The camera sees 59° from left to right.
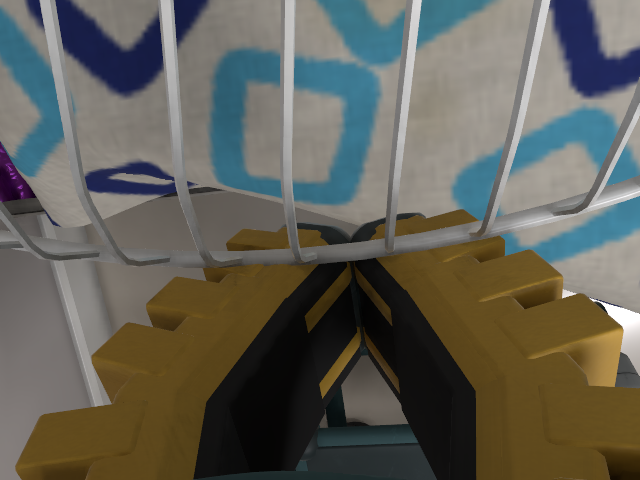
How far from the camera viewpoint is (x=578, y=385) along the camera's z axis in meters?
0.07

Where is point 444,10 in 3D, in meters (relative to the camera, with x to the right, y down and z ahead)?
(0.035, -0.064, 0.156)

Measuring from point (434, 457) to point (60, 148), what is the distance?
15.3 cm

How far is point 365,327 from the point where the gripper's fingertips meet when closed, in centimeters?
0.5

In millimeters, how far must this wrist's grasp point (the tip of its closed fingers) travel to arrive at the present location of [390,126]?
68

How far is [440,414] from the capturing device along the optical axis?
83 mm

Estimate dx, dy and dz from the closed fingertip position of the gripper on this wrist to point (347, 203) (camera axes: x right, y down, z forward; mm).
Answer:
(1, -25, 57)

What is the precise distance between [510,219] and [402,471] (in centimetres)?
44.5

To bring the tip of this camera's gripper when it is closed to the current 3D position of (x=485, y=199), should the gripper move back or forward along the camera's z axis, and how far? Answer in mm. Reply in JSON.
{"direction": "forward", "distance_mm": 49}

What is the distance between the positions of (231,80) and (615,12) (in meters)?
0.11

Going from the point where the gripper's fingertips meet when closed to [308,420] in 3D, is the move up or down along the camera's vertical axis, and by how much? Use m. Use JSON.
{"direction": "down", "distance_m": 0.020}

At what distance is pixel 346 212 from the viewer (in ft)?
0.58

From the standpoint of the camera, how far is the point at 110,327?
3.484ft

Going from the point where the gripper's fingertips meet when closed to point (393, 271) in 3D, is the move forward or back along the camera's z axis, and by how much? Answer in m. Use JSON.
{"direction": "back", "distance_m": 0.017}

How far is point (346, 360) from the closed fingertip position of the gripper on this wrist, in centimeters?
1.2

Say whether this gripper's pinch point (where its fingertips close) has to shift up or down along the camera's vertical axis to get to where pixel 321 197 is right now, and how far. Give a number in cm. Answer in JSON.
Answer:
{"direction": "up", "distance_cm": 2.7}

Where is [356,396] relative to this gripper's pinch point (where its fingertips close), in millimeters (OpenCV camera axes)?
(60, 276, 925)

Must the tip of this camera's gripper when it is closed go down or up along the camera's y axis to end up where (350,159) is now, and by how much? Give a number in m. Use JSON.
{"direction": "up", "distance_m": 0.038}

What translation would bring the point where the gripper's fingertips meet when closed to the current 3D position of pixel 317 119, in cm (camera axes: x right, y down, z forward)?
(-0.9, -4.9, 4.8)

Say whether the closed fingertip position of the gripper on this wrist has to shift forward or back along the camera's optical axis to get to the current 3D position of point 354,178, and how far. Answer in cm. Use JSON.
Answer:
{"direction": "forward", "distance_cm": 5.2}
